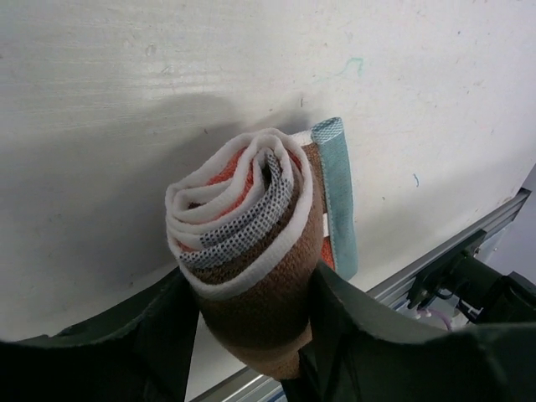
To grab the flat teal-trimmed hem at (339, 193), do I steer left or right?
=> right
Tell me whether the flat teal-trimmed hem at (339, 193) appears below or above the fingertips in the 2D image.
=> above
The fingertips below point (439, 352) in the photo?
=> no
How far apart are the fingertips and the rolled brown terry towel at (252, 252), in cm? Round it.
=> 5
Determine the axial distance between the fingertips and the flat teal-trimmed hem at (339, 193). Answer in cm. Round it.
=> 4
